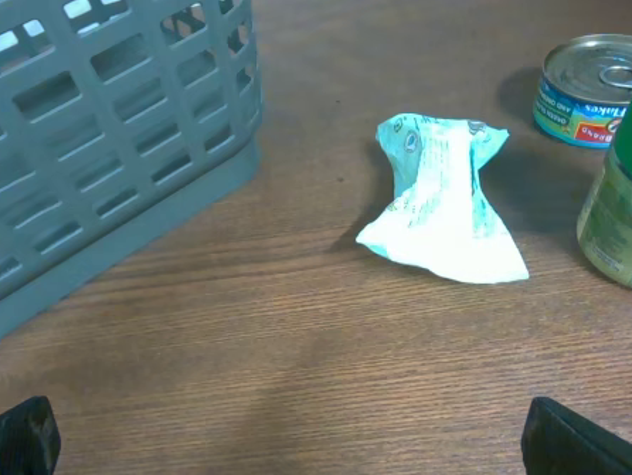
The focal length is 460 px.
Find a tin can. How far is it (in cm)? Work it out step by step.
Position in the image: (597, 68)
Endpoints: (551, 134), (630, 36)
Span in pixels = √((630 − 551)² + (134 − 36)²) = 126 px
True span ≈ 8.0 cm
Depth = focal length × true span ÷ span in pixels = 460 × 8.0 ÷ 126 = 29.2 cm
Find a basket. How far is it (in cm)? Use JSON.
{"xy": [51, 118], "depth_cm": 20.5}
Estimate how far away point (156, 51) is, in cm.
21.8
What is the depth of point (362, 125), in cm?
34.2
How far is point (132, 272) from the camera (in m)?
0.290
